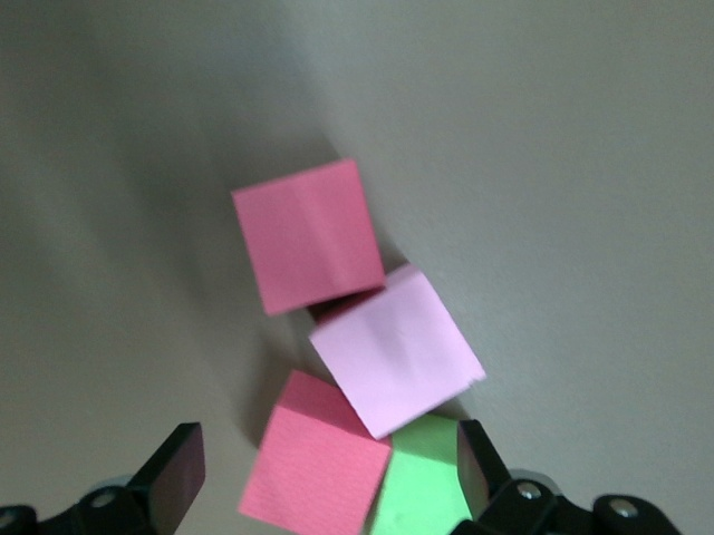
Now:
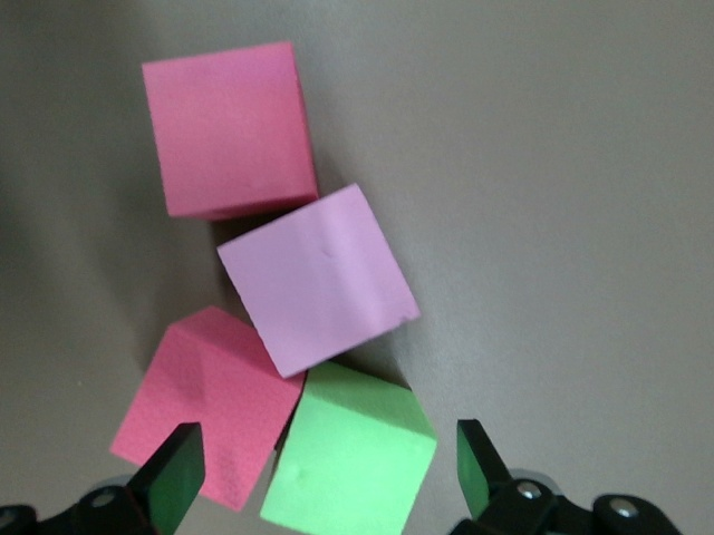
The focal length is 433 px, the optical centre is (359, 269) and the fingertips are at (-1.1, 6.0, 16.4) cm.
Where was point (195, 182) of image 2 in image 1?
[286, 285]
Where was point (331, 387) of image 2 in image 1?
[413, 437]
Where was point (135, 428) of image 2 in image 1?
[257, 492]
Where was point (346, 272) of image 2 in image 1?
[419, 346]
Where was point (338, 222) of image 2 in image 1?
[408, 306]
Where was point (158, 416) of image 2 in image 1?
[274, 480]
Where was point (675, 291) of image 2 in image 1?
[707, 315]
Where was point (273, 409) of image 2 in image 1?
[370, 465]
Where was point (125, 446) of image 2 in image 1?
[250, 506]
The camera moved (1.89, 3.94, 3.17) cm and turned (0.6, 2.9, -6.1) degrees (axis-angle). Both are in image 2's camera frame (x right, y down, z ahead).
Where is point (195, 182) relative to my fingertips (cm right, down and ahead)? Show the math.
Match in image 1: (286, 285)
Lens distortion: small
Corrected for the turn = (286, 285) rotated by (-0.6, -2.9, 6.1) degrees = (262, 281)
Disparity in y = 281 − 182 = 99 px
Pixels from centre = 281 − 269 = 12 px
Depth = (focal length × move down − pixels from centre × move ahead) ÷ disparity = (433 × 3.94 − 12 × 3.17) ÷ 99 = (1706.02 − 38.04) ÷ 99 = 1667.98 ÷ 99 = 16.8 cm
Right of the camera = (x − centre x) × depth ÷ focal length = (195 − 359) × 16.8 ÷ 433 = -6.4 cm
Down from the camera = (y − centre y) × depth ÷ focal length = (182 − 269) × 16.8 ÷ 433 = -3.4 cm
Offset = (right, down, depth) − fingertips = (-6.4, -3.4, 16.8) − (-1.1, 6.0, 16.4) = (-5.3, -9.4, 0.4) cm
Between the fingers? no
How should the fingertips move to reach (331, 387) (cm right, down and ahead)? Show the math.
Match in image 1: (413, 437)
Lens distortion: small
Corrected for the turn = (413, 437) rotated by (-0.6, -2.9, 6.1) degrees = (373, 445)
Disparity in y = 445 − 387 = 58 px
Pixels from centre = 445 − 269 = 176 px
Depth = (focal length × move down − pixels from centre × move ahead) ÷ disparity = (433 × 3.94 − 176 × 3.17) ÷ 58 = (1706.02 − 557.92) ÷ 58 = 1148.1 ÷ 58 = 19.8 cm
Right of the camera = (x − centre x) × depth ÷ focal length = (331 − 359) × 19.8 ÷ 433 = -1.3 cm
Down from the camera = (y − centre y) × depth ÷ focal length = (387 − 269) × 19.8 ÷ 433 = 5.4 cm
Offset = (right, down, depth) − fingertips = (-1.3, 5.4, 19.8) − (-1.1, 6.0, 16.4) = (-0.2, -0.6, 3.4) cm
Between the fingers? no
